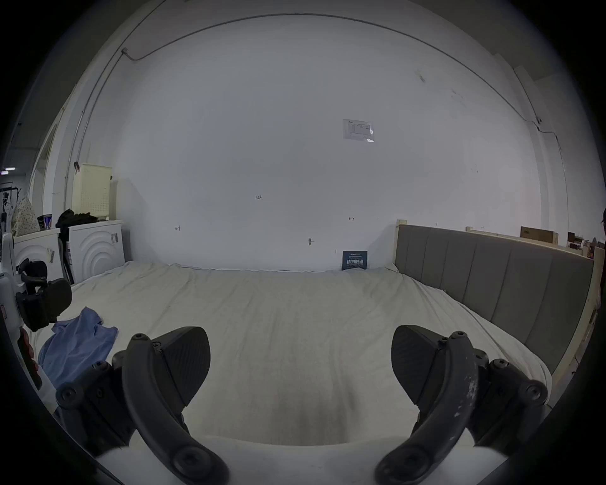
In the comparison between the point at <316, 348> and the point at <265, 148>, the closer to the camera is the point at <316, 348>.
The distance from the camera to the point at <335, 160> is 109 centimetres.
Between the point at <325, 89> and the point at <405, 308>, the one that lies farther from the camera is the point at <325, 89>.
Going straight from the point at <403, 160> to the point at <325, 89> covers 78 centimetres.
